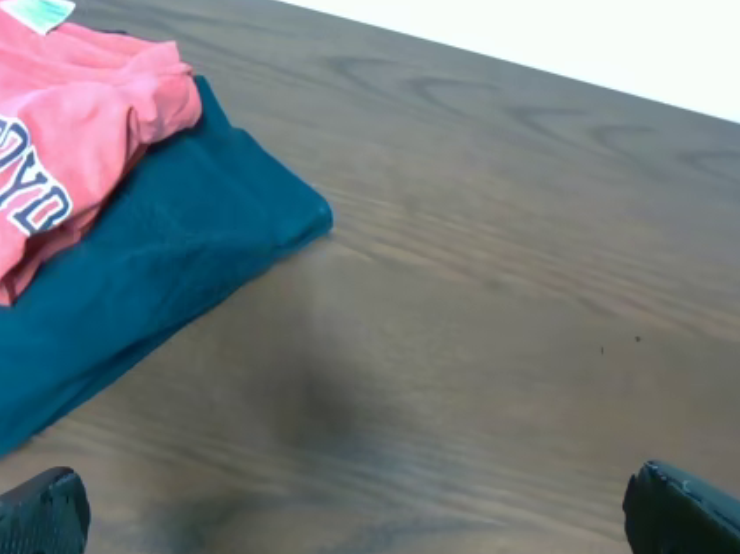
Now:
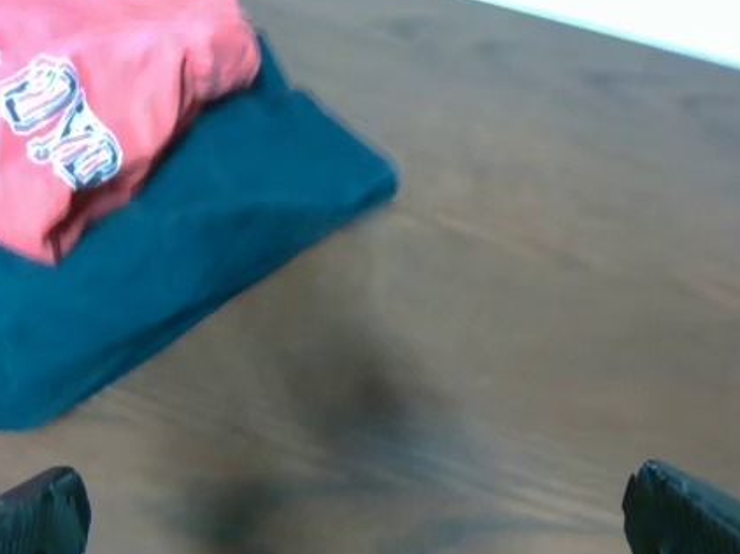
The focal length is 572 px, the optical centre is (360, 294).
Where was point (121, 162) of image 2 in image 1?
[72, 208]
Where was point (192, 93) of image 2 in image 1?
[137, 142]
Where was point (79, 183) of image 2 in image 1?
[32, 229]
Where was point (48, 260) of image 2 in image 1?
[3, 302]
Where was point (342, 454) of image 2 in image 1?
[286, 471]
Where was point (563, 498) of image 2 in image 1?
[488, 500]
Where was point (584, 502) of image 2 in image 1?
[504, 503]
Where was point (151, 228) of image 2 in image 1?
[101, 269]
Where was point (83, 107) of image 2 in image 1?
[34, 159]
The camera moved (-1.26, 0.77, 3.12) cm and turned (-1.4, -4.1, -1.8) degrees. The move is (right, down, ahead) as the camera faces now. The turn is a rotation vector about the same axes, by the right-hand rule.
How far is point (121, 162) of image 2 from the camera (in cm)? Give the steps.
In image 1: (72, 208)
Lens distortion: small
Corrected for the turn = (72, 208) rotated by (1.4, 4.1, 1.8) degrees = (123, 189)
Shift in y = 189 - 162 = 27 px
Pixels from centre = 189 - 294 = -105 px
Depth = (focal length * move down - pixels from centre * move ahead) / shift = (572 * 0.77 - (-105) * 3.12) / 27 = (440.44 - (-327.6)) / 27 = 768.04 / 27 = 28.4 cm
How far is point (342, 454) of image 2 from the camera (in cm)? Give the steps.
In image 1: (286, 471)
Lens distortion: small
Corrected for the turn = (286, 471) rotated by (1.4, 4.1, 1.8) degrees = (322, 453)
Shift in x = 322 - 342 = -20 px
Pixels from centre = 322 - 360 = -38 px
Depth = (focal length * move right - pixels from centre * move ahead) / shift = (572 * (-1.26) - (-38) * 3.12) / (-20) = (-720.72 - (-118.56)) / (-20) = -602.16 / (-20) = 30.1 cm
